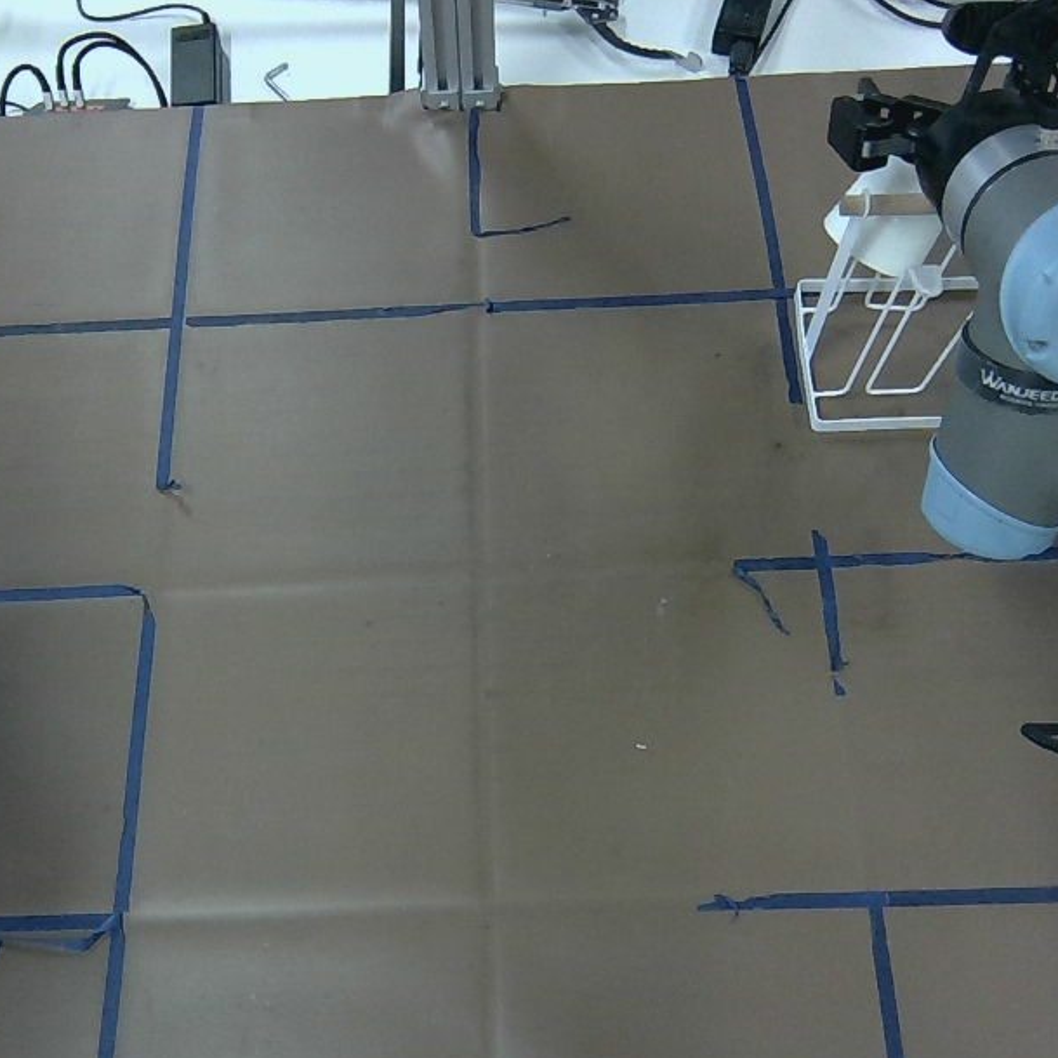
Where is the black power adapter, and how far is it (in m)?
(198, 63), 1.206 m
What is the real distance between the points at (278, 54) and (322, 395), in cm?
47.8
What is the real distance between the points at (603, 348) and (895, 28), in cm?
53.7
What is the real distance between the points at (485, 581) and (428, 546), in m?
0.051
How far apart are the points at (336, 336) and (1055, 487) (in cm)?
56.3
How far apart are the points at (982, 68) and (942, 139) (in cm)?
5.2
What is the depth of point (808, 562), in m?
0.875
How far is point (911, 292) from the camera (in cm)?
79.6
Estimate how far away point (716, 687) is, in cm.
84.0
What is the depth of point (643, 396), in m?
0.940
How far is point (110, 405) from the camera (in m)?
0.965
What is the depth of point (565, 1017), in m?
0.752
